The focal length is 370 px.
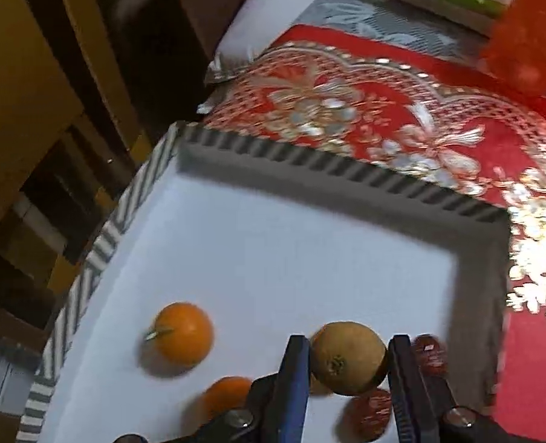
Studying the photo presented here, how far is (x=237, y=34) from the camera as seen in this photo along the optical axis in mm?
666

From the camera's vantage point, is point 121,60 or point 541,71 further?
point 121,60

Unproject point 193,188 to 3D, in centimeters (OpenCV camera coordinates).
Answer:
(-5.5, -2.3, 25.1)

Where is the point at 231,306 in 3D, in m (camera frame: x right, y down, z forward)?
(-0.024, 0.047, 0.206)

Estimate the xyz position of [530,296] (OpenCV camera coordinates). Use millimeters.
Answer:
(161, 46, 190)

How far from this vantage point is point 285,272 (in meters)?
0.214

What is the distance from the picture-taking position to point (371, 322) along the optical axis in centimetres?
19.3

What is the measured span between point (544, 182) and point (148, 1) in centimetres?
72.8

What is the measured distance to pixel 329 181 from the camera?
226 mm

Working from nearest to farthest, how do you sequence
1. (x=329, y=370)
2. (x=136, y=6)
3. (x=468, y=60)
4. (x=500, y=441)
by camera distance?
(x=500, y=441)
(x=329, y=370)
(x=468, y=60)
(x=136, y=6)

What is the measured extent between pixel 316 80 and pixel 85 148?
46.1cm

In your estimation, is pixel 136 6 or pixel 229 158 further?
pixel 136 6

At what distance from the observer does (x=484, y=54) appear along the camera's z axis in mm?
287

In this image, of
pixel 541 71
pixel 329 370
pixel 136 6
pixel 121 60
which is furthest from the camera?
pixel 121 60

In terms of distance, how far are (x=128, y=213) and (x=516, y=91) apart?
354 millimetres

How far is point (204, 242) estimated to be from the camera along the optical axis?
0.229 meters

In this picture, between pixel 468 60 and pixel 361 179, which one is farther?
pixel 468 60

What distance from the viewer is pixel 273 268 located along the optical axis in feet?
0.707

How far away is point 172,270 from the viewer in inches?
8.69

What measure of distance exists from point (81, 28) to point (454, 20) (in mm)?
586

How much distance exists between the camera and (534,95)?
29.0 centimetres

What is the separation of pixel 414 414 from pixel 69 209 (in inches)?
30.98

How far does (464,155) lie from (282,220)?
0.150m
